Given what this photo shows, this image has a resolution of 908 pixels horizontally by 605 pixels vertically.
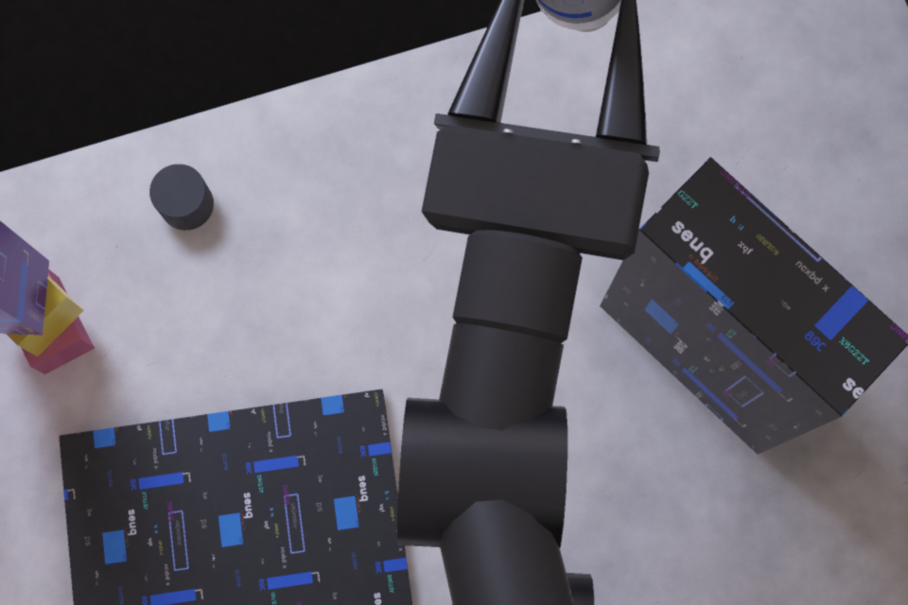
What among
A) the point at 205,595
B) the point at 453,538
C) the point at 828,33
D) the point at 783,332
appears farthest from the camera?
the point at 828,33

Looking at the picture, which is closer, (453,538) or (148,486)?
(453,538)

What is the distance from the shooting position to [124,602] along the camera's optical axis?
35.93 inches

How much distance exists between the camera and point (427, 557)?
0.932m

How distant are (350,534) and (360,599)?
44 mm

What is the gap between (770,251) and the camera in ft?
2.490

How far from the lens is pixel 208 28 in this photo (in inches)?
57.36

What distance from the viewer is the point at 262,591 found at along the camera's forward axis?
0.914 meters

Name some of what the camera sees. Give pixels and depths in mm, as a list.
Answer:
- box (749, 313): 752 mm

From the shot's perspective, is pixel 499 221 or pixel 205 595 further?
pixel 205 595

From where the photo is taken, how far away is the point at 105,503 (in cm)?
92.6

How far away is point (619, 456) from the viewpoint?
0.946 m

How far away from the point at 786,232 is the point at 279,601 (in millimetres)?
413

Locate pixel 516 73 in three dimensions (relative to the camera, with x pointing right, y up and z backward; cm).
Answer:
(4.6, 16.8, -100.4)

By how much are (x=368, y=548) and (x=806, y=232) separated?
38.2 cm

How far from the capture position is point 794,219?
98.1 cm

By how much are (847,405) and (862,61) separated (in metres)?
0.363

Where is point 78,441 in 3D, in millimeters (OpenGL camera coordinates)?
(-256, -95, -935)
